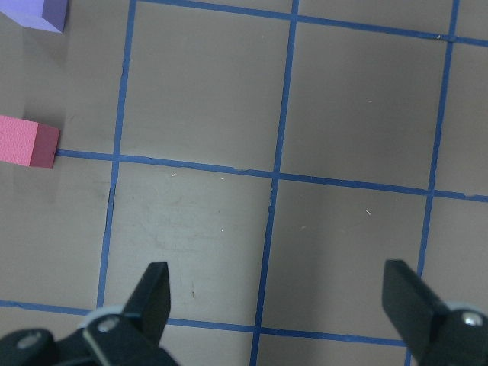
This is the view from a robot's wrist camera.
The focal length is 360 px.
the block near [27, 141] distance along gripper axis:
0.312 m.
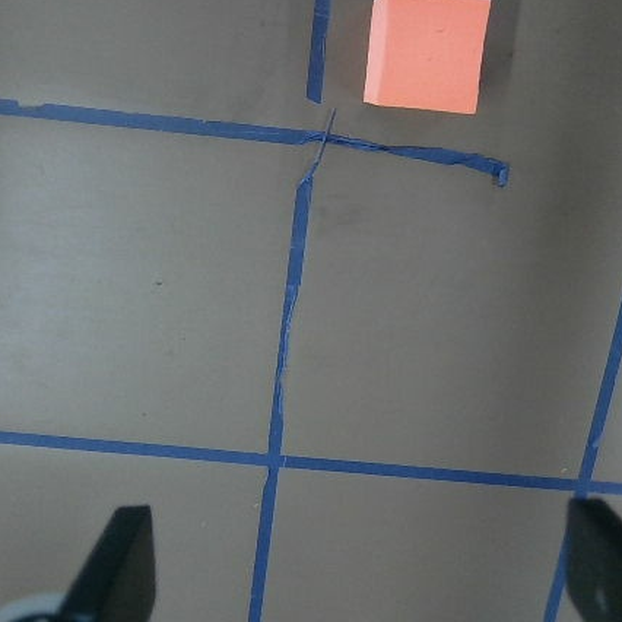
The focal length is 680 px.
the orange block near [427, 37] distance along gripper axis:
0.232 m.
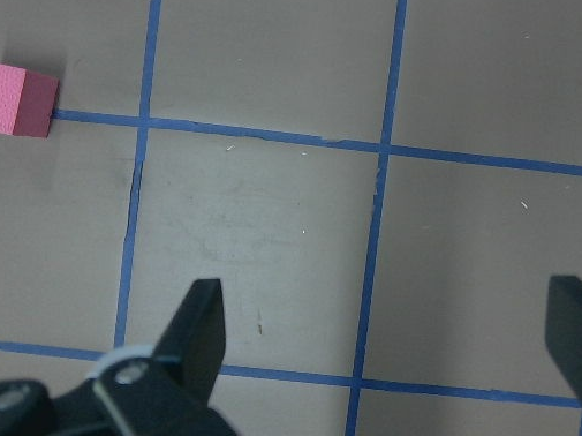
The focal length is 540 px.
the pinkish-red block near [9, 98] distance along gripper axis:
0.312 m.
